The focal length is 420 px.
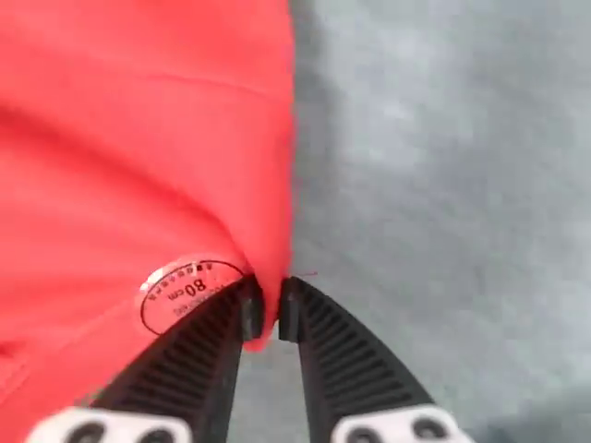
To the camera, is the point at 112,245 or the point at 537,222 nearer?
the point at 112,245

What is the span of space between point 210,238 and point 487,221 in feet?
0.348

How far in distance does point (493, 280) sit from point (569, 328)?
5.0cm

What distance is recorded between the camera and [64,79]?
12.1cm

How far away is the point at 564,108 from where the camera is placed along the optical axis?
15.5 centimetres

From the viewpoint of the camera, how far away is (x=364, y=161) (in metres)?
0.148

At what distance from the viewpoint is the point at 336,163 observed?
0.480ft

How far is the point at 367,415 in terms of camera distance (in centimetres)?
7.6

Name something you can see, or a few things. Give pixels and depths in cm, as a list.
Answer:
- red shirt (139, 138): 12.8 cm

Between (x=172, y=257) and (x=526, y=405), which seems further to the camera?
(x=526, y=405)

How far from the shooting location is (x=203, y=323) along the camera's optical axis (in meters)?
0.106

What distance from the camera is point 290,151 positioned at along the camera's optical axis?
137 millimetres

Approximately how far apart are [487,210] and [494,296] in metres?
0.039

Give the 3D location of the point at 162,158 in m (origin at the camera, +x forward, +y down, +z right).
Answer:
(0.131, -0.019, -0.040)

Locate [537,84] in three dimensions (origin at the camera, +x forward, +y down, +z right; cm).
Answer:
(15.0, -4.8, 8.8)

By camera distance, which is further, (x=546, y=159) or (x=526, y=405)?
(x=526, y=405)

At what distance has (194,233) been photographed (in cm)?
13.9

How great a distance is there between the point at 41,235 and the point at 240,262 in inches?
2.46
